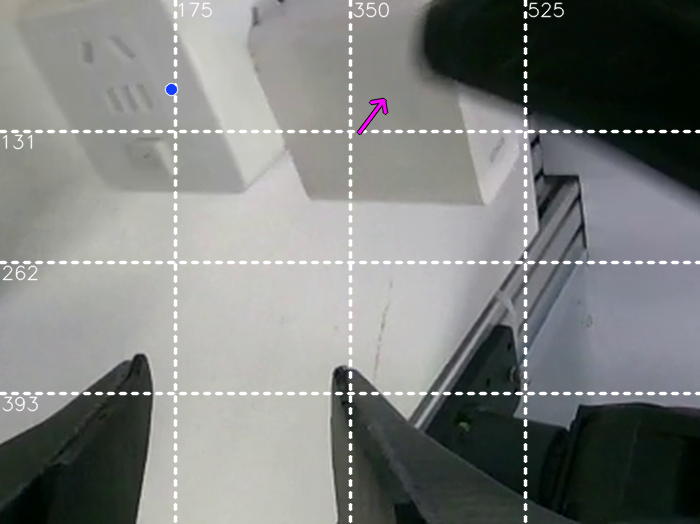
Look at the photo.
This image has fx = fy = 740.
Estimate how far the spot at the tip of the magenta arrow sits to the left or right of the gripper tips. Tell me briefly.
Best guess: 3.4 centimetres right.
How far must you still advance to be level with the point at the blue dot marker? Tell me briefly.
Approximately 8.0 centimetres.
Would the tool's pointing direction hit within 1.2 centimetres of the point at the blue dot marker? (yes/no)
No.
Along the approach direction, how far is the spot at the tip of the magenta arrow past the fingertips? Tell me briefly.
Close to 7.3 centimetres.
